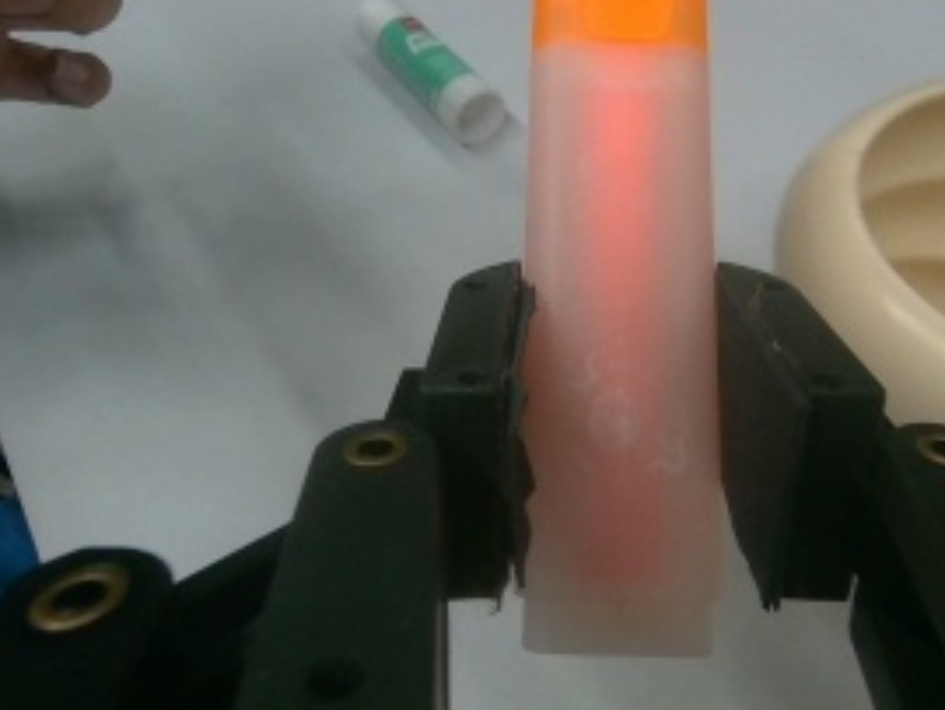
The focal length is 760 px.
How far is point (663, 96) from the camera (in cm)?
8.7
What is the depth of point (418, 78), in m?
0.32
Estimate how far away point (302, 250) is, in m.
0.29
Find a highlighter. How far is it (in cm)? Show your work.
Location: (617, 264)
Edges: (526, 264), (712, 264)
Apparent size = 712 - 526 = 186 px
Real size: about 2.1 cm
Distance = focal length * real size / apparent size = 760 * 2.1 / 186 = 8.6 cm
